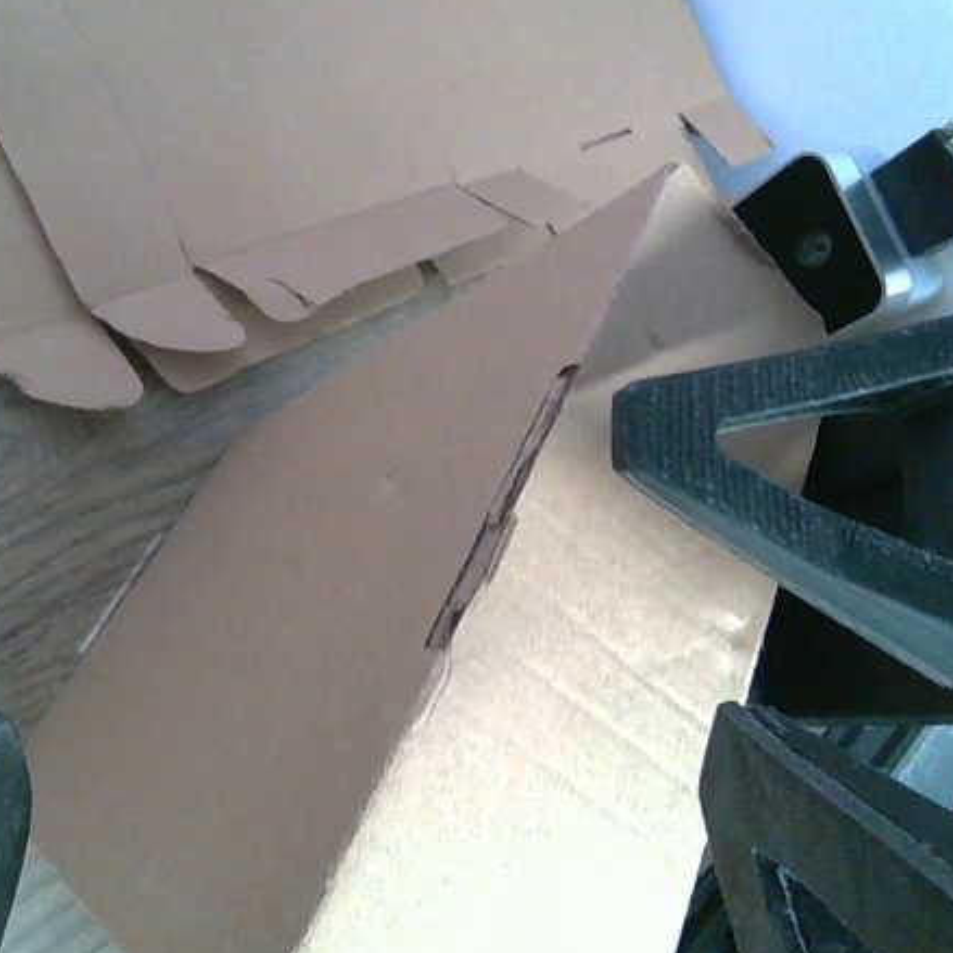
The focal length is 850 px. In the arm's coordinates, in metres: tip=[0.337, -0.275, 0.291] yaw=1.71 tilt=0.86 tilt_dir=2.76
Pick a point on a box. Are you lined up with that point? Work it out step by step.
Box: pixel (387, 715)
Spot straight below the gripper: (7, 715)
Offset right in the picture ≈ 0.023 m
Offset up in the picture ≈ 0.004 m
Picture right, in the arm's axes = (cos(yaw), sin(yaw)) = (cos(1.71), sin(1.71)) = (-0.139, 0.990)
Picture up, in the arm's axes = (-sin(yaw), cos(yaw)) = (-0.990, -0.139)
Move = offset right × picture right + offset up × picture up = 0.023 × (-0.139, 0.990) + 0.004 × (-0.990, -0.139) = (-0.007, 0.022) m
New position = tip + move = (0.337, -0.275) + (-0.007, 0.022) = (0.330, -0.253) m
Length of the move = √((-0.007)² + 0.022²) = 0.023 m
Lined up (within 0.02 m)? 0.023 ≥ 0.02, so no
